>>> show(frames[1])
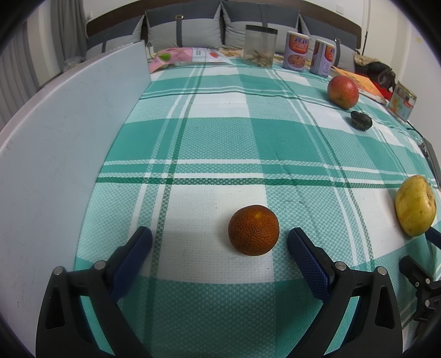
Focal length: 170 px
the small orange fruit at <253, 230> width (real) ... 0.030m.
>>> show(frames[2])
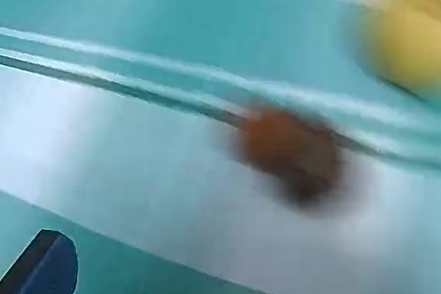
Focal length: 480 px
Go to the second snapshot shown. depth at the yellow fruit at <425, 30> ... 0.209m.
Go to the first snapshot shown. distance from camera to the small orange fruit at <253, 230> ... 0.089m.
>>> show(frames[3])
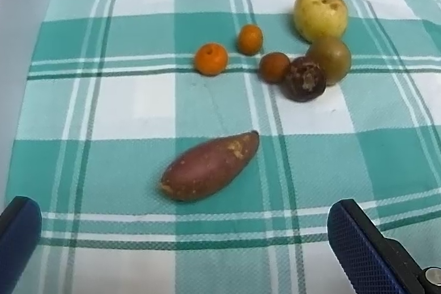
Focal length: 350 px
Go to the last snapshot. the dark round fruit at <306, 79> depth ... 0.308m.
